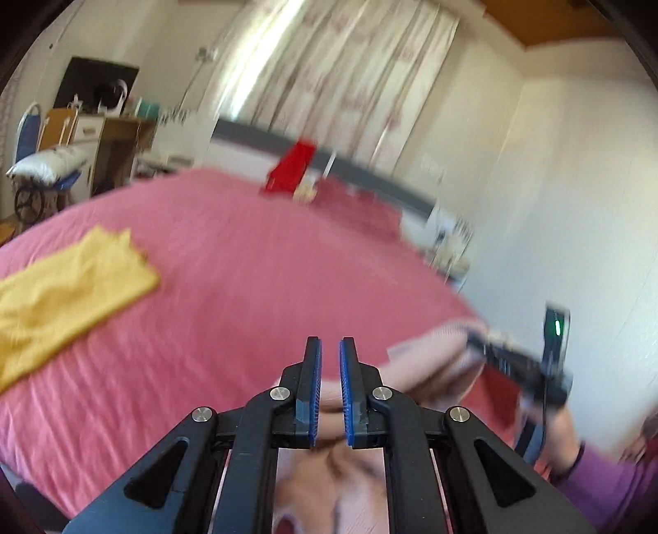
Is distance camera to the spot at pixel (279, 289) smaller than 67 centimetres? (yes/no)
Yes.
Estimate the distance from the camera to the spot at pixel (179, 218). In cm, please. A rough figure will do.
63 centimetres.
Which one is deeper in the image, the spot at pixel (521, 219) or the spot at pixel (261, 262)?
The spot at pixel (521, 219).
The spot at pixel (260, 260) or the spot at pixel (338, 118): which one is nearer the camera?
The spot at pixel (260, 260).
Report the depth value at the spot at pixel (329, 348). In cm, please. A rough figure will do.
42 centimetres.
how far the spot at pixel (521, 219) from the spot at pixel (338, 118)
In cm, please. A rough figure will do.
162 centimetres.
